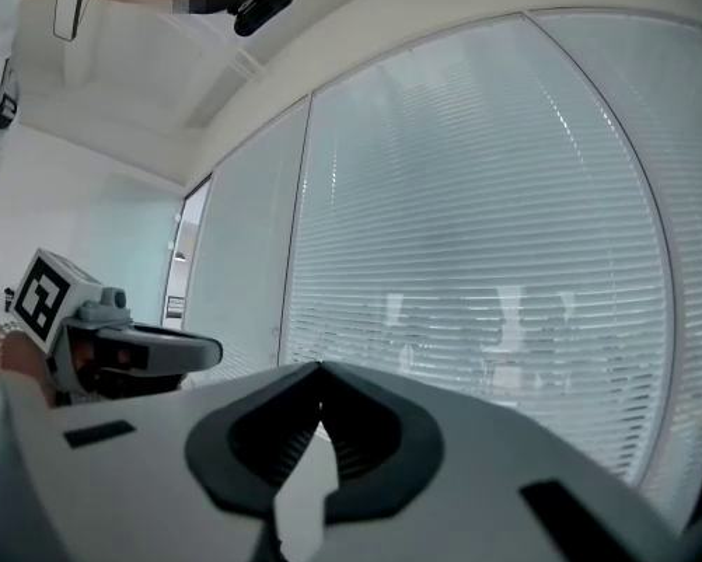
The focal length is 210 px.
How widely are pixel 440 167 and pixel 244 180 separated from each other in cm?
112.0

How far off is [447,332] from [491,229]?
0.888 ft

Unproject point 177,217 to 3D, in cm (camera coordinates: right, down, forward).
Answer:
(-192.1, -66.3, 184.4)

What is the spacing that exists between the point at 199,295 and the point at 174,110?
7.781ft

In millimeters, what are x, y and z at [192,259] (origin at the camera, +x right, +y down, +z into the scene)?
(-1189, -137, 1346)

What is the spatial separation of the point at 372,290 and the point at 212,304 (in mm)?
1003

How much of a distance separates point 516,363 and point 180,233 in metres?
2.757

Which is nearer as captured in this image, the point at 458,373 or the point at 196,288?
the point at 458,373

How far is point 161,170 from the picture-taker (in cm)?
168.3

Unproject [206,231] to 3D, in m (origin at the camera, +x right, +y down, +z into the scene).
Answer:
(-1.039, -0.338, 1.302)

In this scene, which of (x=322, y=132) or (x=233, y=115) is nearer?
(x=322, y=132)

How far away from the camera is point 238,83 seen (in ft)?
5.020

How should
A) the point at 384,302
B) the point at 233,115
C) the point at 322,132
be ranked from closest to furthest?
the point at 384,302 < the point at 322,132 < the point at 233,115

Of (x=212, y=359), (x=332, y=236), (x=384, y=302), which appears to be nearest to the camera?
(x=212, y=359)

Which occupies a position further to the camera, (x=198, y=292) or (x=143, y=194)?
(x=143, y=194)

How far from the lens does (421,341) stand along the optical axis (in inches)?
20.39

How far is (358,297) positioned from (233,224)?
3.022 ft

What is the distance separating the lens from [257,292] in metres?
0.879

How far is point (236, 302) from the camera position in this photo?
96.1 cm

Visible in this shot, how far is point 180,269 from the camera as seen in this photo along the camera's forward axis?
6.221ft

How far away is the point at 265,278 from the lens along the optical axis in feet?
2.828

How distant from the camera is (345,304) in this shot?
0.645 metres

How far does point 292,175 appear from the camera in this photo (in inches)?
34.16
